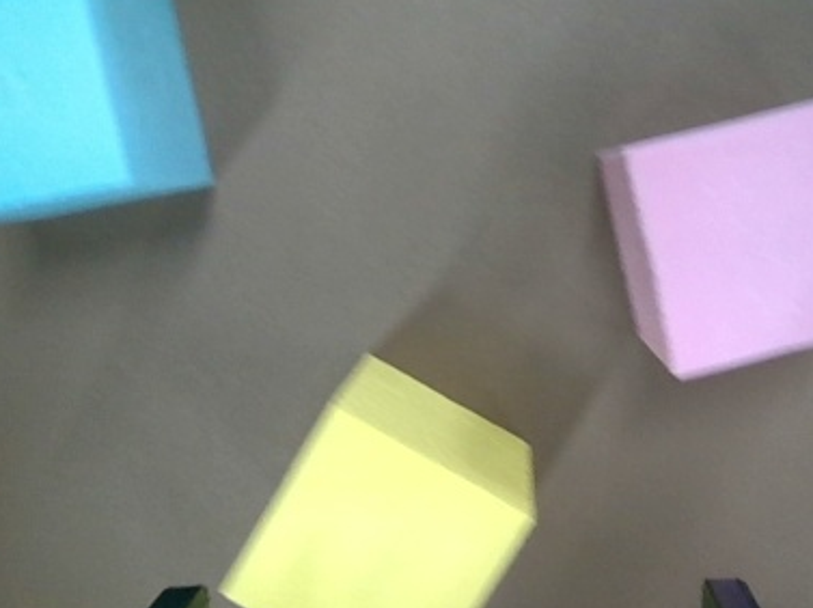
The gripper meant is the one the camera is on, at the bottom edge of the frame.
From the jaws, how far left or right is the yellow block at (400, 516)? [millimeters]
left: 17

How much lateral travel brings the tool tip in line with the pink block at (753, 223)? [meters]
right: 0.071

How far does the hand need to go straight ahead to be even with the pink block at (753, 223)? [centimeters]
5.2

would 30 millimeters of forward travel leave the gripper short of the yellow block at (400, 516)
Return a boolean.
true

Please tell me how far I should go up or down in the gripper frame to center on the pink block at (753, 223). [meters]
up: 0.071

